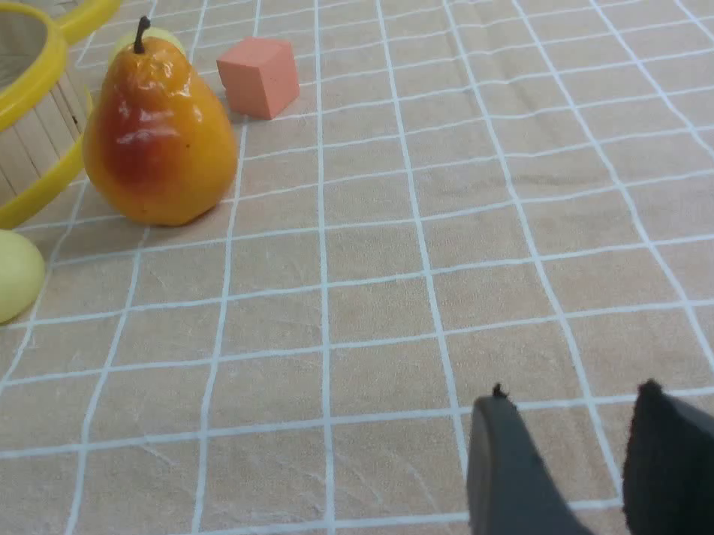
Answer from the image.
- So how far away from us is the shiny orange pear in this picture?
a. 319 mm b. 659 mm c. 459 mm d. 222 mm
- a
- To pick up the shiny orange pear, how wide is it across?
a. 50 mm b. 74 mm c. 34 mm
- b
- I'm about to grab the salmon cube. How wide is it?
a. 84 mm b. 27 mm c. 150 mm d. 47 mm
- d
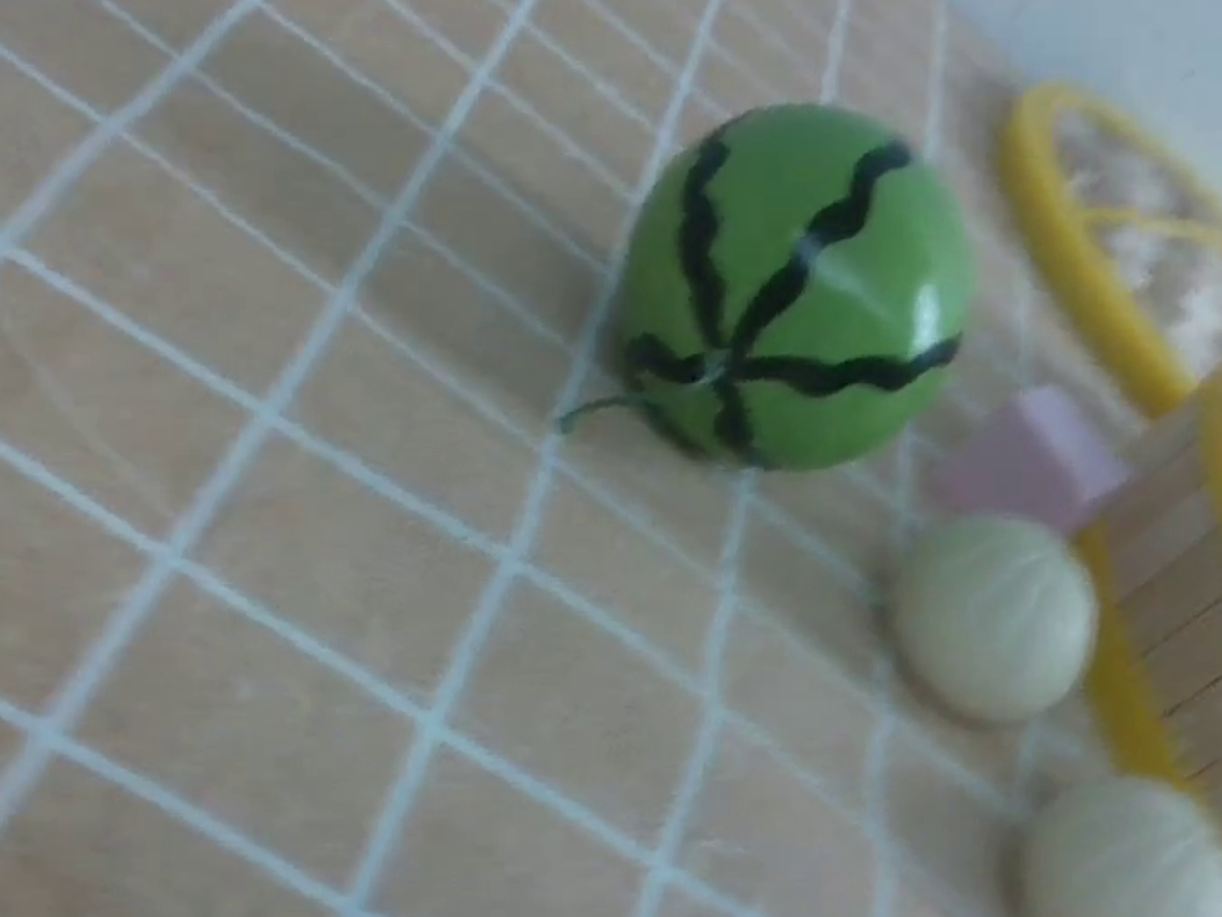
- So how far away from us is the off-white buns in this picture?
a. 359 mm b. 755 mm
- a
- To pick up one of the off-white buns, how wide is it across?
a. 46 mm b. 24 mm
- a
